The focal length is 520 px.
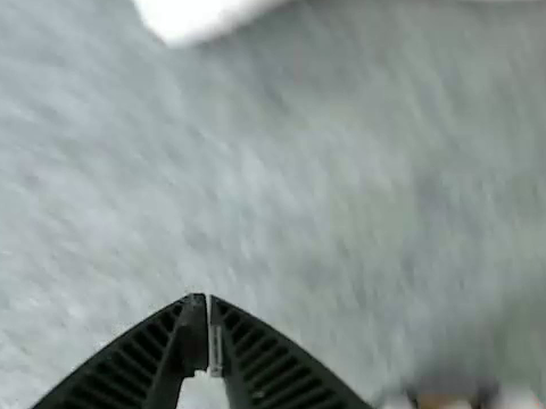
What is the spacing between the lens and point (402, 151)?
189 millimetres

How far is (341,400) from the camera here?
9.1cm

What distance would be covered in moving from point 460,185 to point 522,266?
0.048 m

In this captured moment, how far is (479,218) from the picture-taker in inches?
8.02

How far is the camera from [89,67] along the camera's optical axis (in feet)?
0.528

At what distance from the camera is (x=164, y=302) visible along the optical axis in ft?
0.662

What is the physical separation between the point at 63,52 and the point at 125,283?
87 mm

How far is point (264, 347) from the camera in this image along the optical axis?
0.359 ft

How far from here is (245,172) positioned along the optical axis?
0.602 feet

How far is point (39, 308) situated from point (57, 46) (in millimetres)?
101

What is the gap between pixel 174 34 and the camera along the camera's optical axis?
161 millimetres

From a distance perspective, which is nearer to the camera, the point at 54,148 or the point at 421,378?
the point at 54,148

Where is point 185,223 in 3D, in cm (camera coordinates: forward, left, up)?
(18.8, 3.2, -0.7)

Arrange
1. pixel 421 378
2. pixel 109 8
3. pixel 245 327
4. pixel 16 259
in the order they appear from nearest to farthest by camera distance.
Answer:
pixel 245 327
pixel 109 8
pixel 16 259
pixel 421 378

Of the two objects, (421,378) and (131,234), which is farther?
(421,378)

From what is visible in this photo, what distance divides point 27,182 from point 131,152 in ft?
0.125

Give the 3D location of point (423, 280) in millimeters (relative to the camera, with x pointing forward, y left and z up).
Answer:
(213, -60, -30)

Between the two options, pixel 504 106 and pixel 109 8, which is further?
pixel 504 106

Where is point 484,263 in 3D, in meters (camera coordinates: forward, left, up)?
(0.213, -0.083, -0.023)

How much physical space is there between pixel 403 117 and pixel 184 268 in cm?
9.6

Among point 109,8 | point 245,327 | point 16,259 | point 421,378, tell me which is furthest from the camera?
point 421,378

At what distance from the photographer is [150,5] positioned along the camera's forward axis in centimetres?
15.7

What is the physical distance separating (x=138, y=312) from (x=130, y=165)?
63mm
